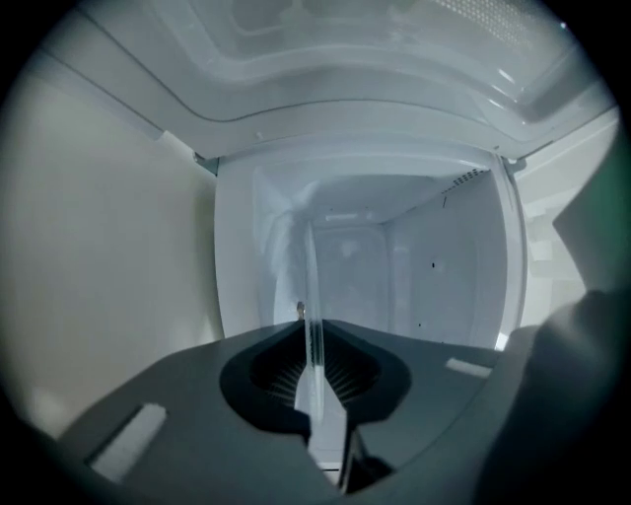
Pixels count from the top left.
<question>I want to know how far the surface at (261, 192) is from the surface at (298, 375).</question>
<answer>They're about 13.0 centimetres apart.</answer>
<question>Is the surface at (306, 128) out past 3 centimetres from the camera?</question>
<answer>yes</answer>
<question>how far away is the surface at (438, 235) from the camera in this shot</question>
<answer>Depth: 15.8 centimetres.</answer>
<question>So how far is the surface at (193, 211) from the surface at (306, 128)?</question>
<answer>approx 9.1 centimetres</answer>
